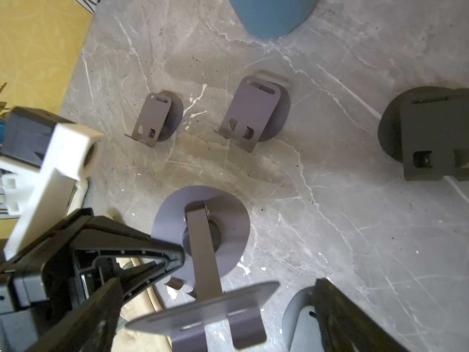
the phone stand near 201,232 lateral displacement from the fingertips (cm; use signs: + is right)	-1
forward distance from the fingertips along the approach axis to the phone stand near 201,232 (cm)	5
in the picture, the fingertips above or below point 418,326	above
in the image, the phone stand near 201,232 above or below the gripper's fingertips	above
